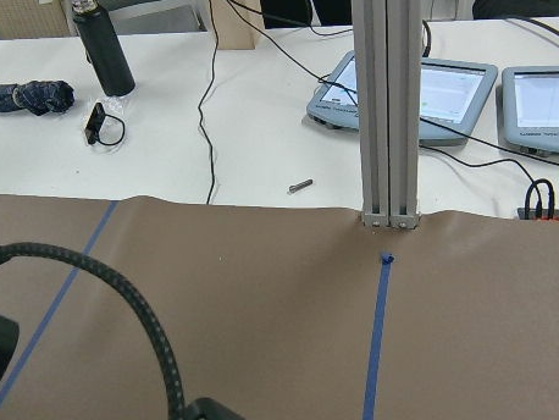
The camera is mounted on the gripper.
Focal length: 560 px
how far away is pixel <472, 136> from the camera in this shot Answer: 958 millimetres
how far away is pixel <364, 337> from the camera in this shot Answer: 601 millimetres
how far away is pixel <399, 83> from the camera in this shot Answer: 554 millimetres
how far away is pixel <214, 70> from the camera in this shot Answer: 1254 millimetres
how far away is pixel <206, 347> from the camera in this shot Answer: 624 millimetres
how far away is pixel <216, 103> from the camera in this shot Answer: 1162 millimetres
